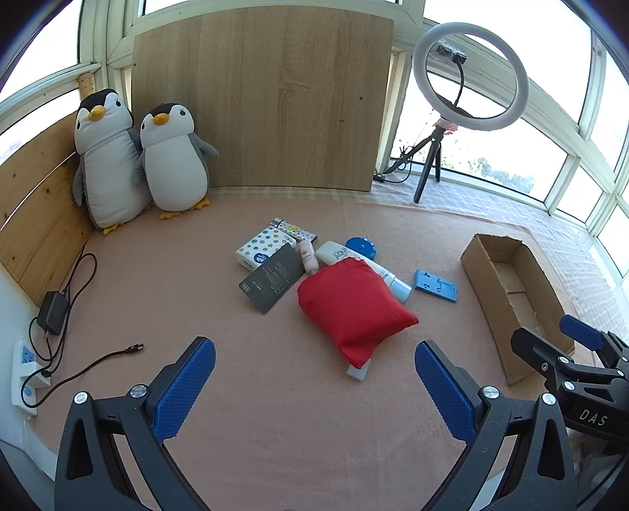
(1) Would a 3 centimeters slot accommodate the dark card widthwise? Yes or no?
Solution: No.
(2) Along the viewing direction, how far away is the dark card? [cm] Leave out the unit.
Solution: 31.2
